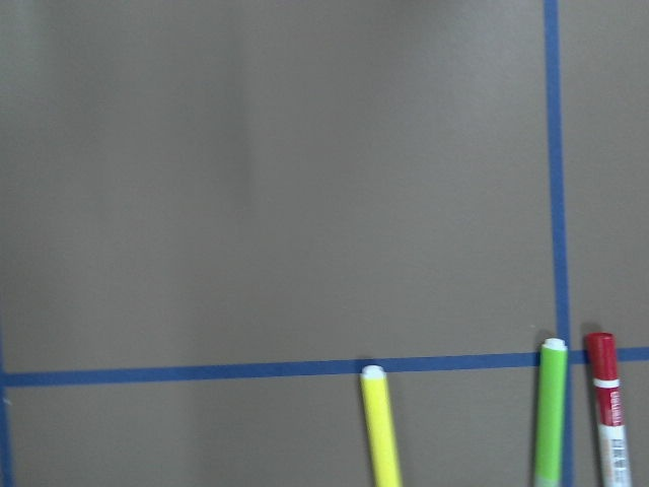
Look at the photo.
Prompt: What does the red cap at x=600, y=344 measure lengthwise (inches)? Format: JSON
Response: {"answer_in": 1.3}

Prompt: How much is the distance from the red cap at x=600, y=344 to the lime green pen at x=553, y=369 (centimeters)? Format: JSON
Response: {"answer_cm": 3.7}

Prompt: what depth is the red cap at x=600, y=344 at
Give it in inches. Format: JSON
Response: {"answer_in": 12.8}

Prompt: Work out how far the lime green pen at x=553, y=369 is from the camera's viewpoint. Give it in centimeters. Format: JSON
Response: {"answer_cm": 32.5}

